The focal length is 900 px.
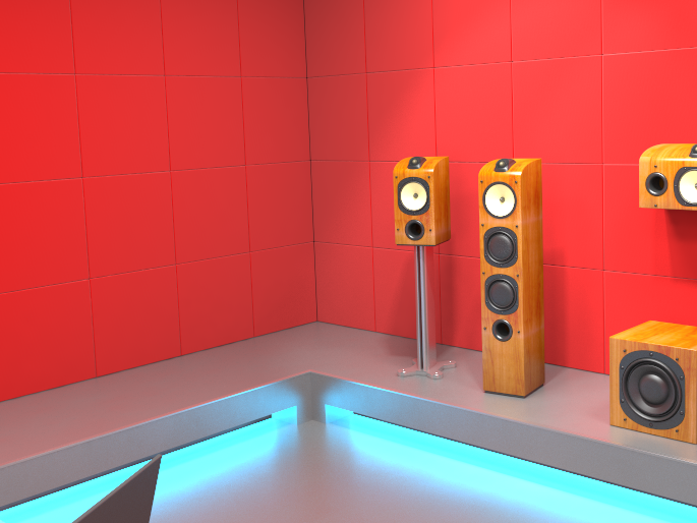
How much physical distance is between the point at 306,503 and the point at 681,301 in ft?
6.00

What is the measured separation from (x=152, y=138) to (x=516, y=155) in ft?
6.16

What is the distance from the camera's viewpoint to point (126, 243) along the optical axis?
184 inches

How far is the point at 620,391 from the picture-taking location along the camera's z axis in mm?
3513

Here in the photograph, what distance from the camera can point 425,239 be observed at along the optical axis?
167 inches

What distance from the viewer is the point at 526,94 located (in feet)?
14.2

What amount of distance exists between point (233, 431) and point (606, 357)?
183 cm

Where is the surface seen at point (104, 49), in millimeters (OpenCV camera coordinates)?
(-1202, -1048, 4487)

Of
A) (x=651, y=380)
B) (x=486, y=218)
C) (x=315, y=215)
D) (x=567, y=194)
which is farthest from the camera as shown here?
(x=315, y=215)

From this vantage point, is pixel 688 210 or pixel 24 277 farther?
pixel 24 277

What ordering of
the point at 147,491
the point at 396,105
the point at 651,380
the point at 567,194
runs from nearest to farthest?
the point at 147,491 < the point at 651,380 < the point at 567,194 < the point at 396,105

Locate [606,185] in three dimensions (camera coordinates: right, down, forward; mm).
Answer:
(1196, -350, 4100)

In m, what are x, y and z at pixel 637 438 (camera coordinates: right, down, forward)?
(1.10, 0.67, 3.42)

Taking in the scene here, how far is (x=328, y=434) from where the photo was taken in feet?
14.3

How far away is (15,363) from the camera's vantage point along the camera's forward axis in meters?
4.33

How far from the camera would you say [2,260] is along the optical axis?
167 inches

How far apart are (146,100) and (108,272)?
90 centimetres

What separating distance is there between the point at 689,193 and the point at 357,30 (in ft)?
7.39

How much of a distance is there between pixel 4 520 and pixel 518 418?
2.05 m

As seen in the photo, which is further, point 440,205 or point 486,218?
point 440,205

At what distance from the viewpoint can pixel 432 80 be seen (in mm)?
4742

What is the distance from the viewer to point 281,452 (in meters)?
4.17

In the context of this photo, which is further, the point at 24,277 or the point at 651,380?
the point at 24,277
